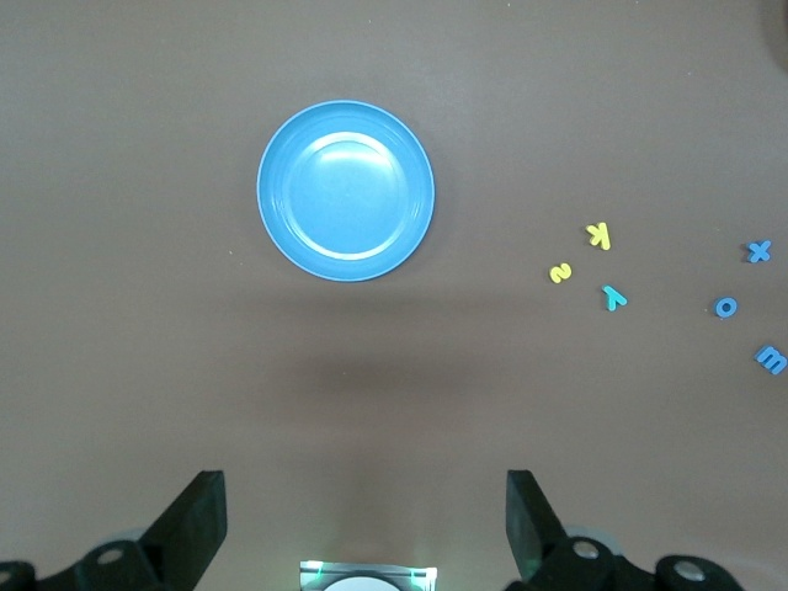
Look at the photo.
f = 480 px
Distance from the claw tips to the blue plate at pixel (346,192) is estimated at 0.43 meters.
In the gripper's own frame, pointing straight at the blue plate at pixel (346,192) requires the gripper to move up.
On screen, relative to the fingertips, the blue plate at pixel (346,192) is higher.
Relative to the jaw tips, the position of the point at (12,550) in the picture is lower.
